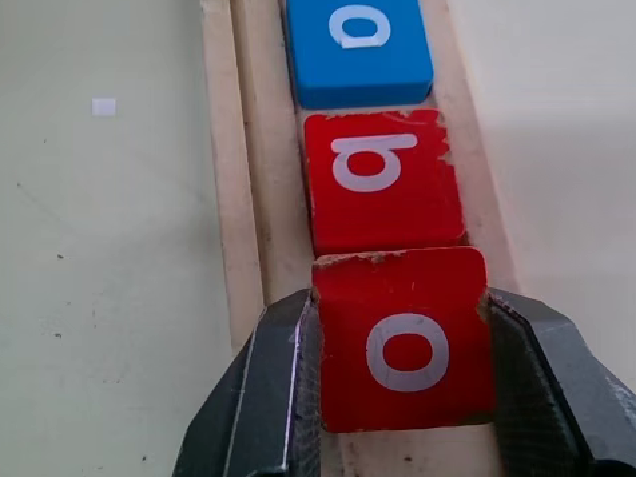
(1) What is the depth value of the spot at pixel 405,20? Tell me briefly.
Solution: Roughly 12.4 centimetres.
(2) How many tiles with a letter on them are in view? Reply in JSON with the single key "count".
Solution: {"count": 3}
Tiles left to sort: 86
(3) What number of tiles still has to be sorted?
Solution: 86 tiles
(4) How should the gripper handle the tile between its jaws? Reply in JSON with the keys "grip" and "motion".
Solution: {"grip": "hold it by two opposite sides with gentle, even pressure", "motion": "lift it straight up slowly so it doesn't knock its neighbour"}
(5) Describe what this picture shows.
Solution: A dark two-jawed gripper is positioned around a red block marked with a pale letter, next to another red block and a blue one lined up in a light wooden holder.
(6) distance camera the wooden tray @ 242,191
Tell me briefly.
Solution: The wooden tray @ 242,191 sits about 11.3 centimetres away.
